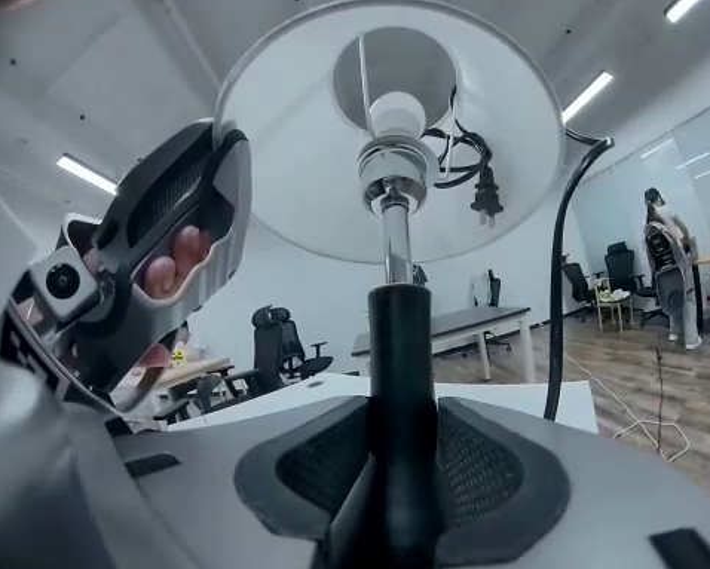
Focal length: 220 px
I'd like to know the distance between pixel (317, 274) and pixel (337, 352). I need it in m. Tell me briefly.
The distance is about 1.22 metres.

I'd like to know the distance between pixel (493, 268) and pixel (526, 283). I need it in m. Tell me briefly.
The distance is about 0.71 metres.

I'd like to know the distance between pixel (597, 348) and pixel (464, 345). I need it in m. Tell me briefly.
The distance is about 1.89 metres.

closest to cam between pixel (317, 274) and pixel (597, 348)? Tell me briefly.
Going with pixel (597, 348).

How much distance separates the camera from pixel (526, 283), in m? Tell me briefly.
Roughly 3.15 metres.

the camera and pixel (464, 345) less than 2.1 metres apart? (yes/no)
no

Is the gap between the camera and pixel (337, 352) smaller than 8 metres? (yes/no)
yes

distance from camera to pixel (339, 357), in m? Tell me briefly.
Close to 3.31 metres.

